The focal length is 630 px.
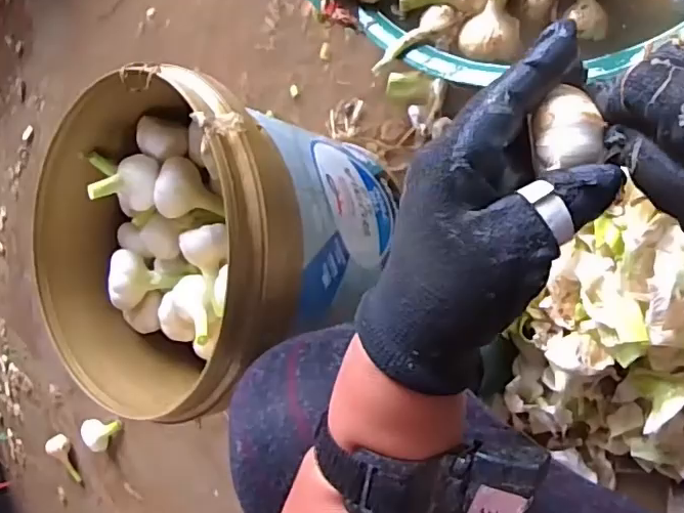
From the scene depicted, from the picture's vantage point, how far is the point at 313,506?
297 millimetres

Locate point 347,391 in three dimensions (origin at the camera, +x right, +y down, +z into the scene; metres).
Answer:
(0.000, 0.060, 0.279)

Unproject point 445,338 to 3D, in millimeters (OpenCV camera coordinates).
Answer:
(40, 33, 249)

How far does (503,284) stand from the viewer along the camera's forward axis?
234 mm

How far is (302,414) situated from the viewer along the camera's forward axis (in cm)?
36.1

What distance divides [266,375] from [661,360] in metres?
0.377

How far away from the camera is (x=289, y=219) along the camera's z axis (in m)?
0.542

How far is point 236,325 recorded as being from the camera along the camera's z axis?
0.487 metres

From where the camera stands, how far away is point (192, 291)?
64.6 centimetres

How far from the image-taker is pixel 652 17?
0.505m

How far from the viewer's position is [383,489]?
10.69 inches

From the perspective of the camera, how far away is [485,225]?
237 millimetres

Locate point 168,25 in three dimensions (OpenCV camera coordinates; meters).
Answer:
(-0.347, -0.403, 1.099)
